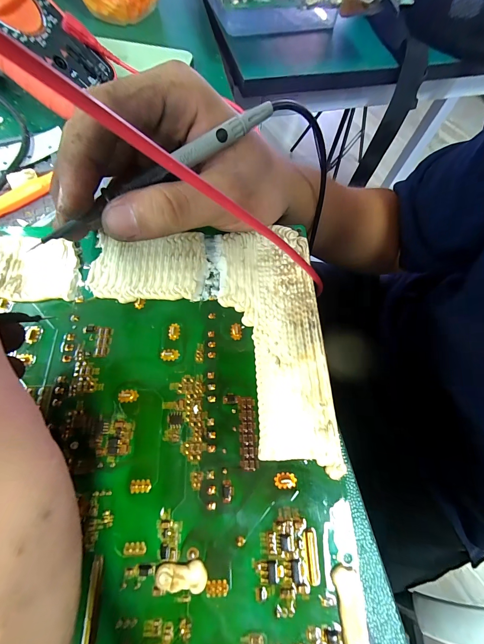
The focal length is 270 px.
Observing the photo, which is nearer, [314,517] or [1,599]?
[1,599]

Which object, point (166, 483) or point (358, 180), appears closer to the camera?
point (166, 483)

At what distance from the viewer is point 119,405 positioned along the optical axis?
0.120m

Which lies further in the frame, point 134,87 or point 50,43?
point 50,43

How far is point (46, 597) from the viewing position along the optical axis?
48mm

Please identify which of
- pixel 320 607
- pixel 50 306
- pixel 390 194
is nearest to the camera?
pixel 320 607

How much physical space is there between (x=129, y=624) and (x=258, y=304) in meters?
0.133

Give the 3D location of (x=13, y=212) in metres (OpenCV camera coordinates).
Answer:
(-0.180, -0.087, 0.209)

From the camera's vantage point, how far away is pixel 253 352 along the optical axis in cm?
13.1

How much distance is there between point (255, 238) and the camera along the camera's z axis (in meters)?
0.155

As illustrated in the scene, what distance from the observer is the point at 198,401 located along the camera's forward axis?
4.79 inches

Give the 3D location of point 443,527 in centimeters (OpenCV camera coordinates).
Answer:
(24.4, 25.0, 32.2)

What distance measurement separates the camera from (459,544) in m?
0.326

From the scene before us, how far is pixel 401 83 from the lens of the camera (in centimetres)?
35.0

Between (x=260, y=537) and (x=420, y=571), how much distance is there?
365 mm

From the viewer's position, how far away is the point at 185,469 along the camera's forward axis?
0.112 m

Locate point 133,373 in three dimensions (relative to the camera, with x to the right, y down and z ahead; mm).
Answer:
(-51, 24, 125)

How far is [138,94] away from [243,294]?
0.094m

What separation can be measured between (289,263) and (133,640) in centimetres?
16.6

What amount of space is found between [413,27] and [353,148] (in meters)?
1.141

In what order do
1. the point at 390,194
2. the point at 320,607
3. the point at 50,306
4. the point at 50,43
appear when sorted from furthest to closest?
the point at 390,194
the point at 50,43
the point at 50,306
the point at 320,607

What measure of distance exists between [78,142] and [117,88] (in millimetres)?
27

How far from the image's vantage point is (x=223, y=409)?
121mm
